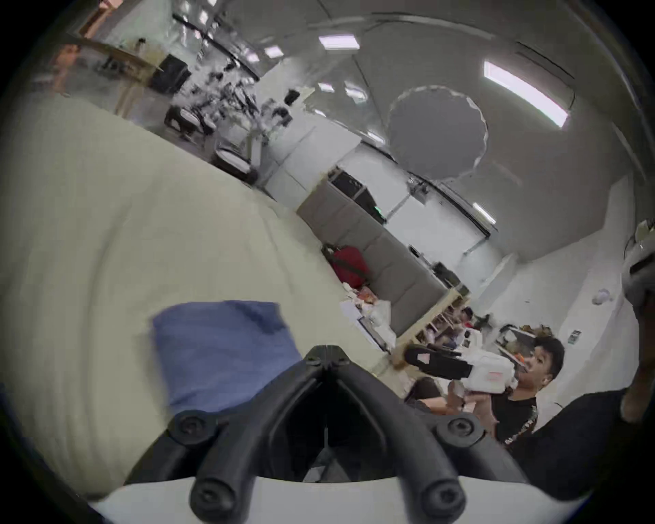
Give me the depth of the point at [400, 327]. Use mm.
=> 925 millimetres
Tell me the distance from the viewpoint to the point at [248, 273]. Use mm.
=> 445 millimetres
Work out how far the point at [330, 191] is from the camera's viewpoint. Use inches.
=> 51.6 inches
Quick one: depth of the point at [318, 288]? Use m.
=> 0.697 metres
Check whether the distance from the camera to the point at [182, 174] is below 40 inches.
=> yes
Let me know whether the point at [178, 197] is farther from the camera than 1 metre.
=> no
